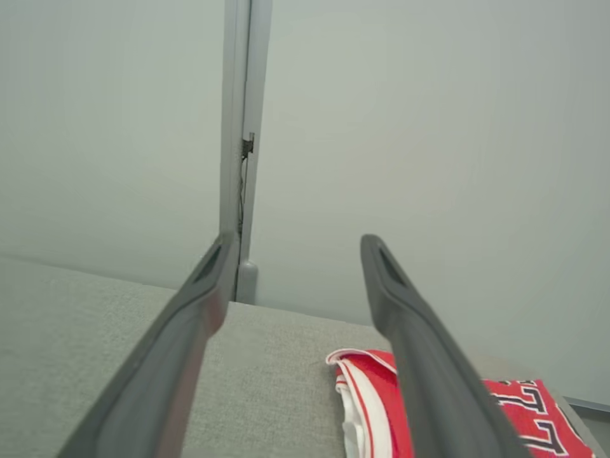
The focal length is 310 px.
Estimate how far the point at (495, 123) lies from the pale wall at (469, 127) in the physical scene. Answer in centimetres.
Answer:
~3.6 centimetres
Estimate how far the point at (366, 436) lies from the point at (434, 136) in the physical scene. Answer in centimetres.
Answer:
~42.3 centimetres
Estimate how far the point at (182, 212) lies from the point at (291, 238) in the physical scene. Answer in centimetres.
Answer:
~21.5 centimetres
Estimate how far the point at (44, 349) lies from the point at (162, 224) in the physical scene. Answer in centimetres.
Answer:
~37.8 centimetres
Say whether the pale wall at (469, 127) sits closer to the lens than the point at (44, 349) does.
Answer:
no
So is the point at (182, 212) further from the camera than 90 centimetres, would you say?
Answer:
no
